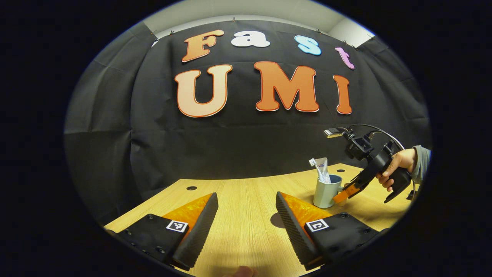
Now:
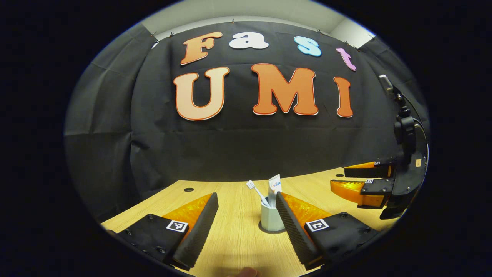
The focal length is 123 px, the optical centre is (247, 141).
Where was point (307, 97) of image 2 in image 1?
[308, 94]
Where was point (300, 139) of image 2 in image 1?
[301, 135]
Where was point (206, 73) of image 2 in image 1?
[209, 70]
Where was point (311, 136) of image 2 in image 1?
[312, 132]
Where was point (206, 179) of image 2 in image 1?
[209, 177]
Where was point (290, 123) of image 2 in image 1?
[292, 120]
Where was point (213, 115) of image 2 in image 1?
[215, 112]
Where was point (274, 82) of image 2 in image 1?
[276, 79]
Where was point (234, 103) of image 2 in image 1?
[237, 100]
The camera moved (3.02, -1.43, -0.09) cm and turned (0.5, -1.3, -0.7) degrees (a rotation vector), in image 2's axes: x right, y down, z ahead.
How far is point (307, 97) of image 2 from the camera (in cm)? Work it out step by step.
Match in image 1: (308, 94)
Lens distortion: too large to triangulate
Estimated depth: about 58.7 cm
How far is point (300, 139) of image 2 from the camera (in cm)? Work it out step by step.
Match in image 1: (301, 135)
Lens distortion: small
Without the rotation = (301, 135) rotated by (-0.5, 1.3, 0.7) degrees = (304, 137)
Shift in x = 304 - 300 = 4 px, too small to triangulate
Estimated depth: about 63.4 cm
